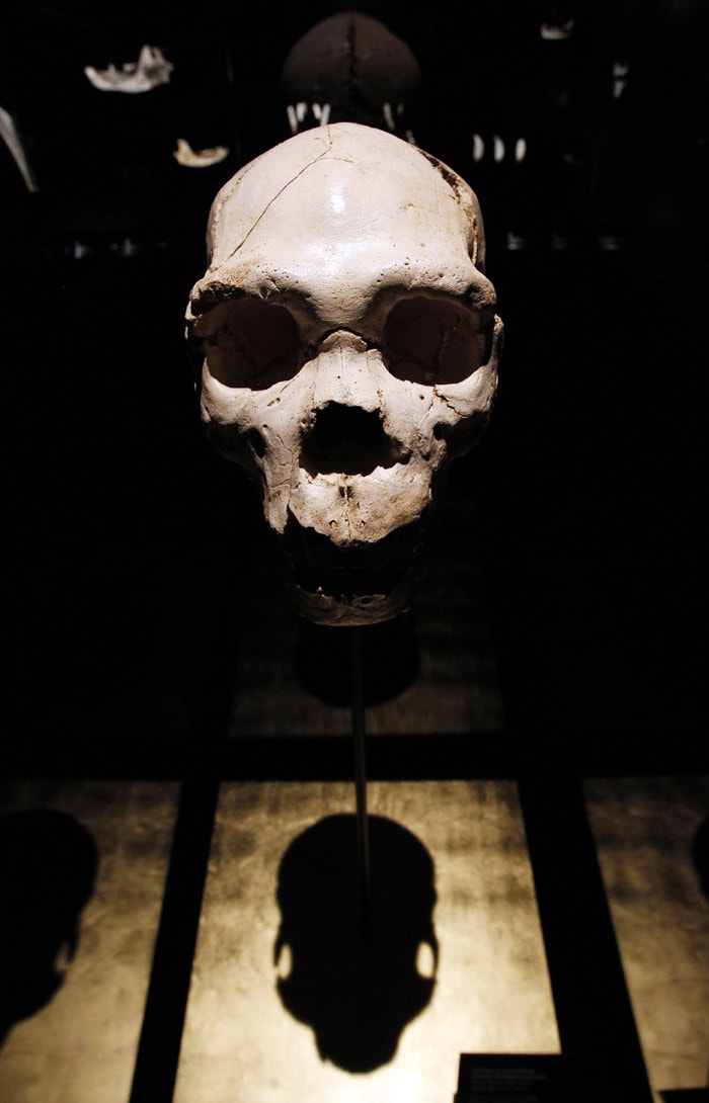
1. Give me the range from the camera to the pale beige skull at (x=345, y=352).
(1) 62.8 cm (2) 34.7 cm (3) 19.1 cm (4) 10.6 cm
2
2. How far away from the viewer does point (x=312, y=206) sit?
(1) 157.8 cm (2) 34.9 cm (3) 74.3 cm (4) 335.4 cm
2
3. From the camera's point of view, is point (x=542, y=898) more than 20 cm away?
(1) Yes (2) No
1
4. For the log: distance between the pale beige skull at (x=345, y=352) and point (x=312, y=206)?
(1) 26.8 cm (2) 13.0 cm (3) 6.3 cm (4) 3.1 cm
3
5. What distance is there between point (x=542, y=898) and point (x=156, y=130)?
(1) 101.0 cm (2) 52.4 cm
2
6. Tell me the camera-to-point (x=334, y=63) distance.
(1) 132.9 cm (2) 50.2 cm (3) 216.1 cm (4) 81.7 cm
2
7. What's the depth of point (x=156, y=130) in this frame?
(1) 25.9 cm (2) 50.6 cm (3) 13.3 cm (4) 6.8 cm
2
